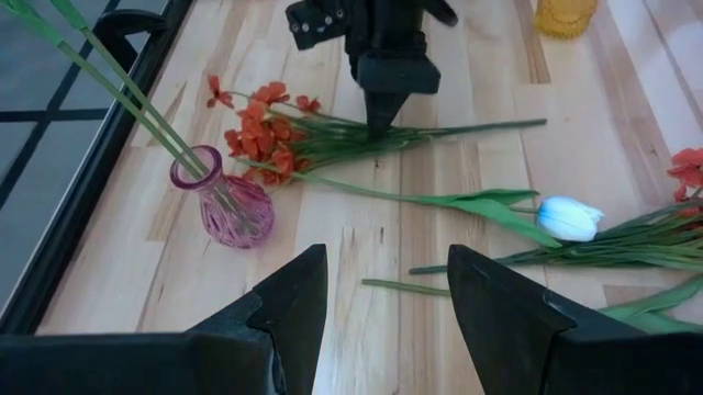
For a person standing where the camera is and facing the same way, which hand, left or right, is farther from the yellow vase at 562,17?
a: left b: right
a
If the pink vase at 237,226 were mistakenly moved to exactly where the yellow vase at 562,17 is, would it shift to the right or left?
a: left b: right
b
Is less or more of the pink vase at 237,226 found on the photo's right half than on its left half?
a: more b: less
b
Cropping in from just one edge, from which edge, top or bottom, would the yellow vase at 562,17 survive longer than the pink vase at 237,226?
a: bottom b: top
a
